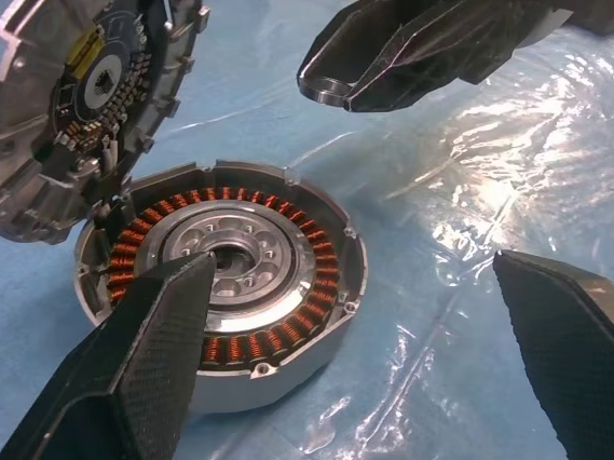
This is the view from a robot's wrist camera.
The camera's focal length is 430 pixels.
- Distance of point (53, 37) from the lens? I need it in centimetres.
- 7.8 cm.
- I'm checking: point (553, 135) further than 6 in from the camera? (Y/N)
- Y.
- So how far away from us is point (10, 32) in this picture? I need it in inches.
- 2.7 in.
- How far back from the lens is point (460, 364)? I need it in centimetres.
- 15.5 cm.
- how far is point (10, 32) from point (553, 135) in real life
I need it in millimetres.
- 328 mm.
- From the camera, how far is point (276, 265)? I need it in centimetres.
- 14.5 cm.
